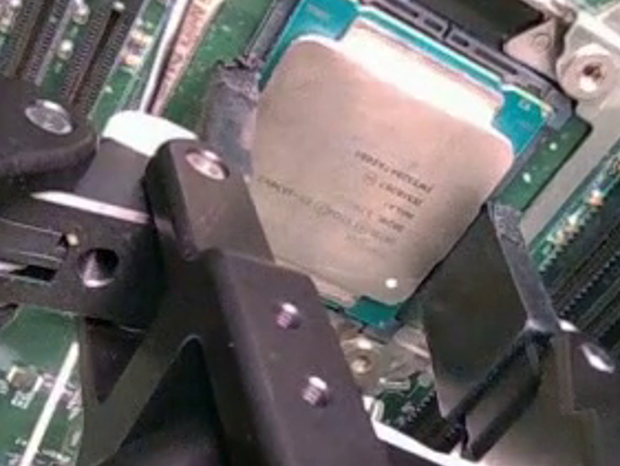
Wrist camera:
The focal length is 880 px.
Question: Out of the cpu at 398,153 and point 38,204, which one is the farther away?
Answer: the cpu at 398,153

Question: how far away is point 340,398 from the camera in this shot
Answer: 7.9 cm

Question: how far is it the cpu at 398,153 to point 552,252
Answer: 4.2 cm

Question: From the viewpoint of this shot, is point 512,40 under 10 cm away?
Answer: nope

